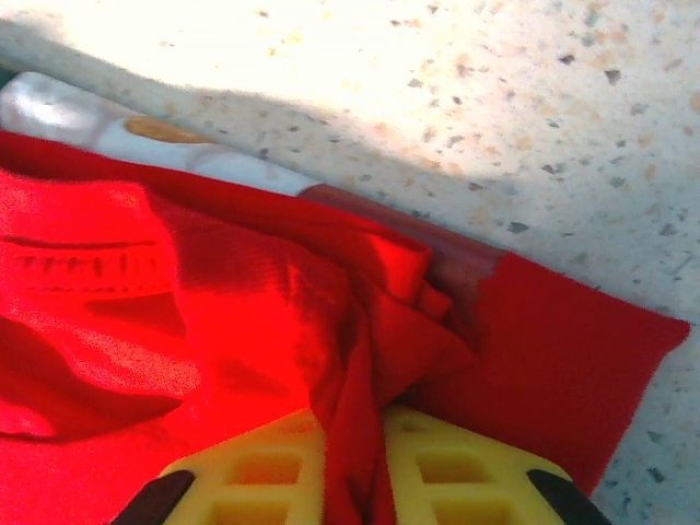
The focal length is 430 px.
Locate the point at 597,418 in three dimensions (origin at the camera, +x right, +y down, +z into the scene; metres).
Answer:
(0.045, 0.028, 0.078)

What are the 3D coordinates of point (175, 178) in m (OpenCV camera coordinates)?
(-0.043, -0.022, 0.105)

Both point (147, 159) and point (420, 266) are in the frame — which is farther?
point (147, 159)

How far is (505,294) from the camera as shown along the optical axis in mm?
82

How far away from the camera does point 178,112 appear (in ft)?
0.40

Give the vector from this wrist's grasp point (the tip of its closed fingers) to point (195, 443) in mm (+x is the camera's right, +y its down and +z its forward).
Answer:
(-41, 10, 16)

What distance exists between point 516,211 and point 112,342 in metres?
0.10

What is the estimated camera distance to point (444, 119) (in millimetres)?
90

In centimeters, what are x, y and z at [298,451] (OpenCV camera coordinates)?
(-0.9, 3.0, 7.0)

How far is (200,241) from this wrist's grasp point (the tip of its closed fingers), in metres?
0.05

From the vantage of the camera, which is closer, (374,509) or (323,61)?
(374,509)

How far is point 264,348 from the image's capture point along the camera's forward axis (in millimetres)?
89

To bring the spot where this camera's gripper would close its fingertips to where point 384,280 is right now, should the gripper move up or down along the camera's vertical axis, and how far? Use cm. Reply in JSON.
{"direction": "up", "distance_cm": 3.2}

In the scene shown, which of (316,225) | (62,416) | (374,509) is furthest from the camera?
(62,416)

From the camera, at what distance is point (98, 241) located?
0.369 feet

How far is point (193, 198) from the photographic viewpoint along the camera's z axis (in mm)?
103

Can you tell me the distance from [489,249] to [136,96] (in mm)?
114

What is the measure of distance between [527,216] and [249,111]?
74 mm

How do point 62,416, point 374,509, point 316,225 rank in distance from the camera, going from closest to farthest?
point 374,509, point 316,225, point 62,416

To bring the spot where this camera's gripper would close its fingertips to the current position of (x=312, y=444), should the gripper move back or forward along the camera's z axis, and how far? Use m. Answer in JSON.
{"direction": "back", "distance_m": 0.022}

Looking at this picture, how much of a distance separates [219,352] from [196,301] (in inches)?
0.49

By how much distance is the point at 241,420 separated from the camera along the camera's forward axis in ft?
0.32

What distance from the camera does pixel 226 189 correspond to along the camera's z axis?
100mm

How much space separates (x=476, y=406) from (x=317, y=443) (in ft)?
0.11

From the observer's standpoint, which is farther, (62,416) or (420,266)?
(62,416)

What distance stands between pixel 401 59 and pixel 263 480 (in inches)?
3.43

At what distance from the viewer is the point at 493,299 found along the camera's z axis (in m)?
0.08
